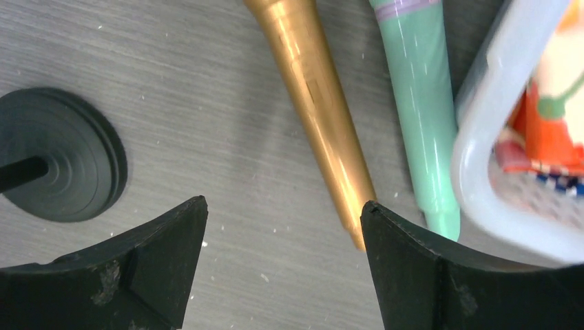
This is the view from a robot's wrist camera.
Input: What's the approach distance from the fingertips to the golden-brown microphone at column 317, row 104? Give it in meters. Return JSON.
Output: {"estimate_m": 0.067}
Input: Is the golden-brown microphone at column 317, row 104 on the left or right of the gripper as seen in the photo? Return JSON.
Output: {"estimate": "right"}
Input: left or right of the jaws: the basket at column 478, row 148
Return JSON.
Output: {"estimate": "right"}
